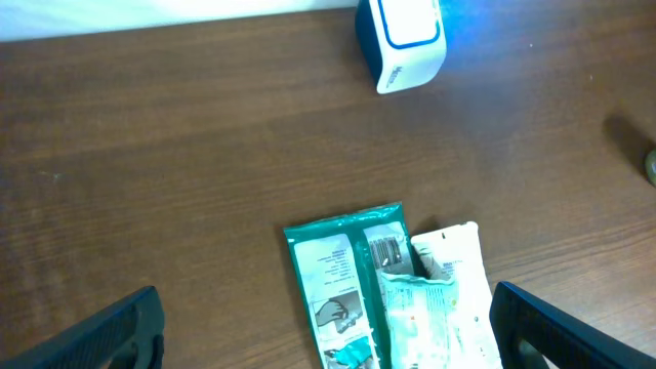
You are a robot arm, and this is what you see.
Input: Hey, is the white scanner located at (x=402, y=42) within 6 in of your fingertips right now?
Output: no
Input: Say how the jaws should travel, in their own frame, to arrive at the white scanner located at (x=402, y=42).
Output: right by 3.4 in; up by 2.0 in; forward by 13.9 in
